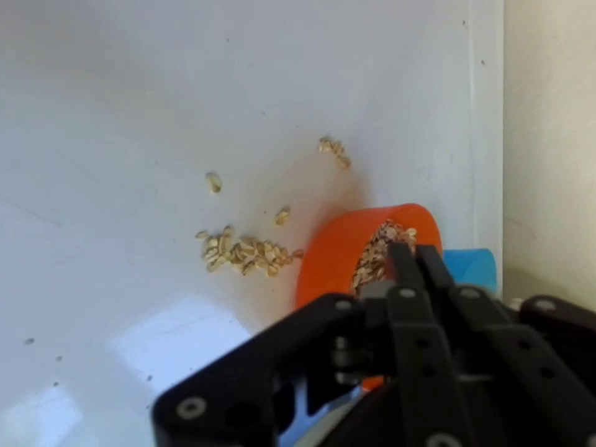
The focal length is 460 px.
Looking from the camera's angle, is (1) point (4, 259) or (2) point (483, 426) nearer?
(2) point (483, 426)

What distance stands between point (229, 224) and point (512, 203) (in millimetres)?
501

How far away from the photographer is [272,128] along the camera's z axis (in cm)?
24.4

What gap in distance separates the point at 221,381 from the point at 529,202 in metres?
0.602

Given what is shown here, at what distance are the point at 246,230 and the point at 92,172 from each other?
8.3 cm

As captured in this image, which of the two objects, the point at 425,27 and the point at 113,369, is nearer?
the point at 113,369

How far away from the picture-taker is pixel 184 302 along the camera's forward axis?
22.0 cm

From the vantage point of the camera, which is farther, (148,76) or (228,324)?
(228,324)

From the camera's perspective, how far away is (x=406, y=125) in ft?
1.140

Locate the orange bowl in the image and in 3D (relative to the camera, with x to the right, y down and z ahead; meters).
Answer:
(335, 248), at (0.022, 0.015, 0.269)

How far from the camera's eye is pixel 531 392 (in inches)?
3.16

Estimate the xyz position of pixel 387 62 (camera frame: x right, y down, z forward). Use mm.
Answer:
(63, -113, 316)

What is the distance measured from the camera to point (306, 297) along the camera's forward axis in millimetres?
272

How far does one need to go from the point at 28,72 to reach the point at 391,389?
15.5 centimetres

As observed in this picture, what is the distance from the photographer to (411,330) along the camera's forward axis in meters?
0.101

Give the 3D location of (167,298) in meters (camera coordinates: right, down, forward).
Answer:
(-0.060, 0.035, 0.213)

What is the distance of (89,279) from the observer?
0.612 ft

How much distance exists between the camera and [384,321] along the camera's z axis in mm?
119
